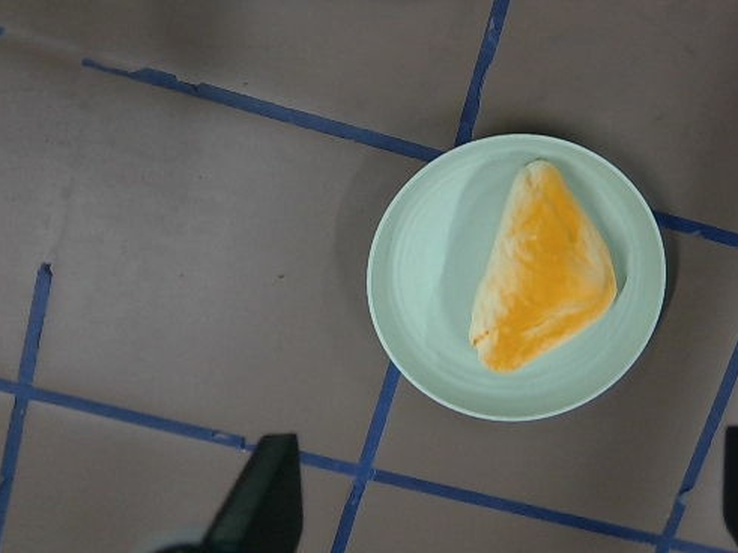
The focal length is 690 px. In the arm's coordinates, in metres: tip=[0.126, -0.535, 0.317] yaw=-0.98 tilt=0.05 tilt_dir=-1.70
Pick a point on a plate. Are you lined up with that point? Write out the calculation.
Plate: pixel (433, 238)
Going straight down, the gripper lands at: (456, 219)
Error right in the image ≈ -0.017 m
Error up in the image ≈ -0.013 m
Image right, in the arm's axes = (cos(yaw), sin(yaw)) = (cos(-0.98), sin(-0.98)) = (0.557, -0.830)
Image up, in the arm's axes = (-sin(yaw), cos(yaw)) = (0.830, 0.557)
Move = error right × image right + error up × image up = -0.017 × (0.557, -0.830) + (-0.013) × (0.830, 0.557) = (-0.020, 0.007) m
New position = tip + move = (0.126, -0.535) + (-0.020, 0.007) = (0.106, -0.528) m
Distance to move = √((-0.020)² + 0.007²) = 0.021 m
Lined up (within 0.02 m)? 0.021 ≥ 0.02, so no
